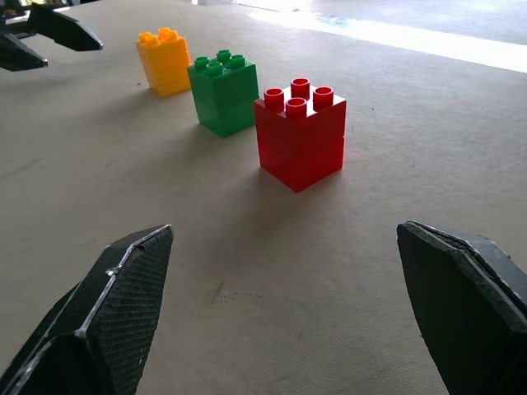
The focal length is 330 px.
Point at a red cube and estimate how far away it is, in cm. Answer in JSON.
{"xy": [300, 118], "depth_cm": 14.2}
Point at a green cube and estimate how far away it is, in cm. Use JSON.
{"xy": [224, 82], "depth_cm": 19.1}
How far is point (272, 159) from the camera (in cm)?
17.0
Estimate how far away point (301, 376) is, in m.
0.10
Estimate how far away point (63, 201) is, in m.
0.18
